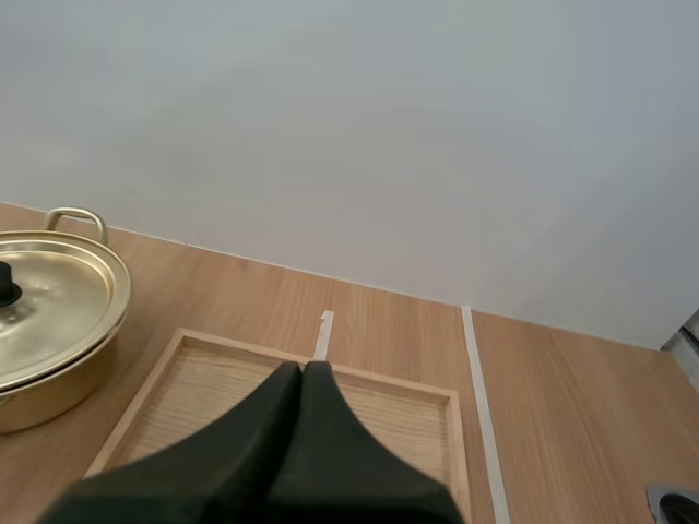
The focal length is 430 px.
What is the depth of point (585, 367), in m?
0.48
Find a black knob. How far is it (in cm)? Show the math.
Pixel: (11, 292)
Edges: (10, 266), (10, 304)
Size in the image = 304 − 266 = 38 px
True size ≈ 2.7 cm
Depth = focal length × true size / size in the image = 430 × 2.7 / 38 = 30.6 cm
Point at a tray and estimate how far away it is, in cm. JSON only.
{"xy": [202, 373], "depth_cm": 36.5}
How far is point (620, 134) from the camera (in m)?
0.38
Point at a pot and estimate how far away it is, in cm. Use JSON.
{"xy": [63, 283], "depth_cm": 33.1}
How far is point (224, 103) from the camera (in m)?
0.40
